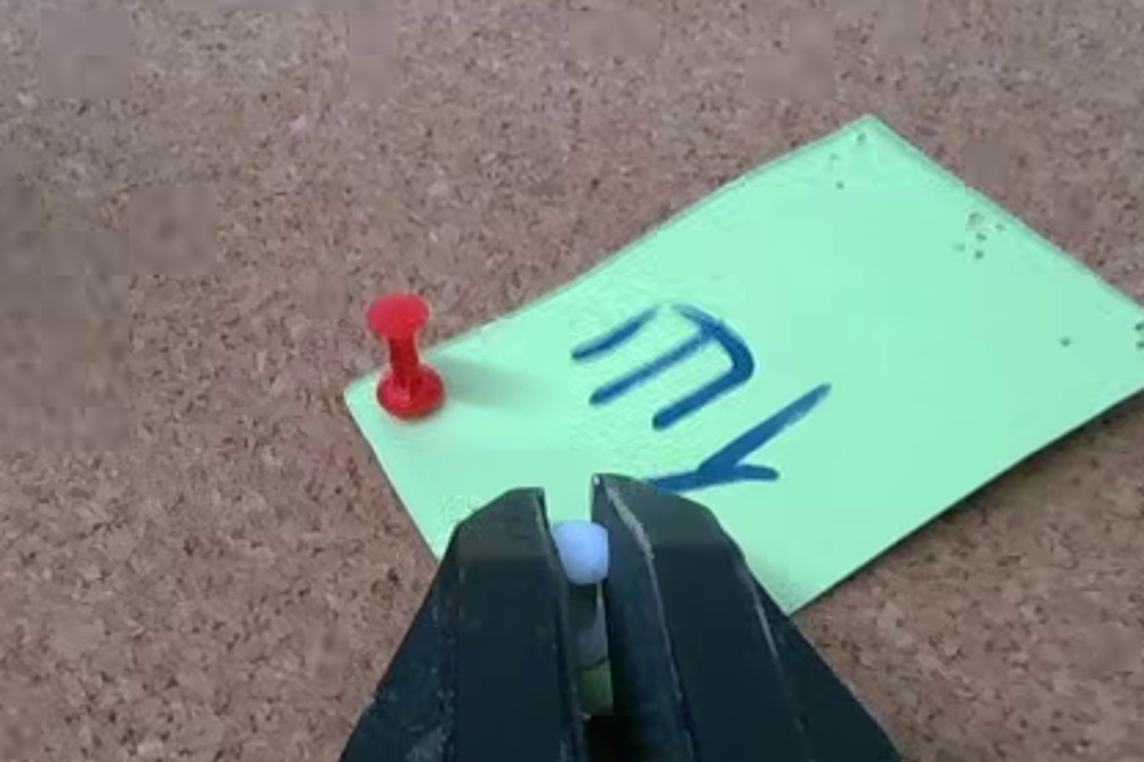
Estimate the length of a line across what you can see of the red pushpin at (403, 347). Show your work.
True size ≈ 1.4 cm
Edge pixels: (396, 296), (414, 418)
Size in pixels = sqrt((414 - 396)^2 + (418 - 296)^2) = 123 px
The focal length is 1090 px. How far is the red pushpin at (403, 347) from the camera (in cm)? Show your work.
Depth = focal length * true size / size in pixels = 1090 * 1.4 / 123 = 12.4 cm
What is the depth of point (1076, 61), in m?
0.149
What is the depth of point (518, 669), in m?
0.071
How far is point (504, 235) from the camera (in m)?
0.145
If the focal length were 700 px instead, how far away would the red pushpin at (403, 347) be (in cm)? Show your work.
Depth = focal length * true size / size in pixels = 700 * 1.4 / 123 = 8.0 cm
